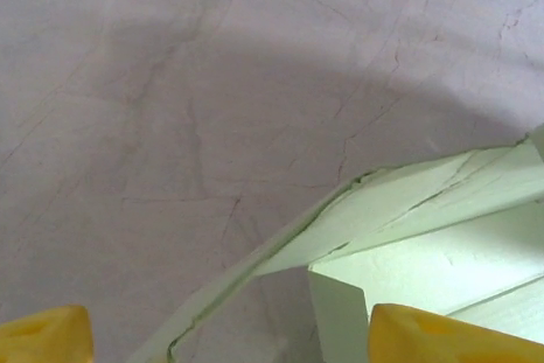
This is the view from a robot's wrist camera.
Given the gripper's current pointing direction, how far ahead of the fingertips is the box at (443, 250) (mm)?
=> About 102 mm.
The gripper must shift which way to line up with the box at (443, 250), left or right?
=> Right, that's it.
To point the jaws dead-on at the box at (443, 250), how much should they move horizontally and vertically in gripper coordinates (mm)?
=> It's 100 mm to the right and 58 mm down in the gripper's frame.
